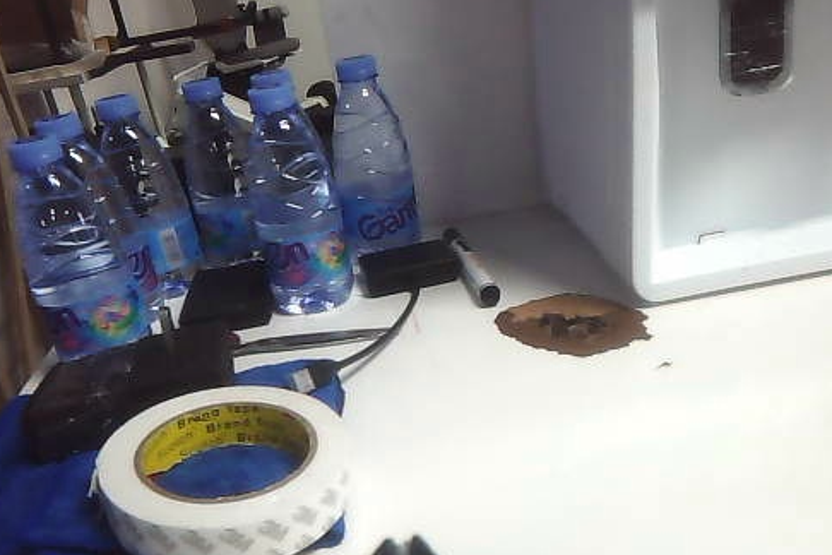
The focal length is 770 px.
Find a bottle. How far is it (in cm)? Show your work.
Pixel: (83, 283)
Opposite edges: (24, 262), (106, 227)
Size in pixels = sqrt((106 - 24)**2 + (262 - 227)**2) = 89 px
True size ~ 5.9 cm
Distance from the camera = focal length * true size / size in pixels = 770 * 5.9 / 89 = 51.0 cm
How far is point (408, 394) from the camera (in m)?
0.480
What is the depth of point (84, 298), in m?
0.541
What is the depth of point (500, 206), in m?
0.755
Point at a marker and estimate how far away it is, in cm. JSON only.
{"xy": [478, 281], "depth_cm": 57.9}
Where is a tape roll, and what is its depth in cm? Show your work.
Pixel: (197, 535)
Opposite edges: (99, 494), (346, 467)
Size in pixels = sqrt((346 - 99)**2 + (494 - 467)**2) = 248 px
True size ~ 11.3 cm
Distance from the camera = focal length * true size / size in pixels = 770 * 11.3 / 248 = 35.1 cm
